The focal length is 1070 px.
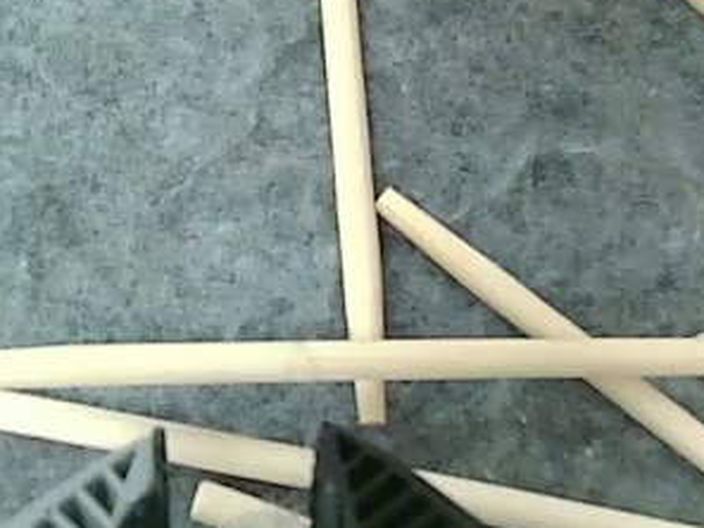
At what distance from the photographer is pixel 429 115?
173 millimetres

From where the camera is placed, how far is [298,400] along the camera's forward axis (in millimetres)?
156

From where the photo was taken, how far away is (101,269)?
15.7 cm

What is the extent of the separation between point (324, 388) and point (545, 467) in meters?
0.034

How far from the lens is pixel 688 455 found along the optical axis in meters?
0.161

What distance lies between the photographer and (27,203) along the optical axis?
6.21 inches

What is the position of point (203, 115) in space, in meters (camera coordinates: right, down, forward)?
(-0.023, -0.023, 0.166)

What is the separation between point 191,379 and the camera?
151 millimetres

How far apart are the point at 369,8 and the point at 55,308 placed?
7.0cm

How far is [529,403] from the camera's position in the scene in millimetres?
162

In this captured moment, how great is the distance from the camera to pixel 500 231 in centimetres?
16.9

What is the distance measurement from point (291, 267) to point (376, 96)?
0.105ft

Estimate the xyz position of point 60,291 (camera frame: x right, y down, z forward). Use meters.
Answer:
(-0.043, 0.004, 0.155)

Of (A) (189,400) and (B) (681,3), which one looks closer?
(A) (189,400)

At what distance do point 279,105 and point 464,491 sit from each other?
0.065m

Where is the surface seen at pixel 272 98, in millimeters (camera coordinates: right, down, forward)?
(-13, -26, 169)

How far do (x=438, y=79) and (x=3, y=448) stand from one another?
0.290 ft

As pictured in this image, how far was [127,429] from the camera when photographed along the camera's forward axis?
0.147 meters

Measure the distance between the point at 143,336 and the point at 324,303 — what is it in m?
0.027

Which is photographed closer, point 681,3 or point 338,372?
point 338,372
